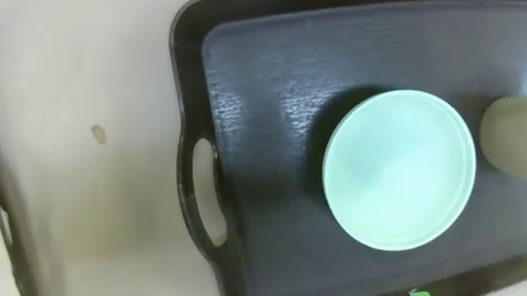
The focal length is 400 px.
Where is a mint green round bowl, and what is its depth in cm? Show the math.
Location: (401, 155)
Opposite edges: (399, 91), (399, 249)
Span in the image = 249 - 91 = 158 px
True span ≈ 12.5 cm
Distance from the camera = focal length · true span / span in the image = 400 · 12.5 / 158 = 31.6 cm
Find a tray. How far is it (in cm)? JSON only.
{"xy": [272, 61], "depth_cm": 29.5}
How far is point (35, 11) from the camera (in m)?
0.252
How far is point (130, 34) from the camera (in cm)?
27.2
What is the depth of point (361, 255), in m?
0.346
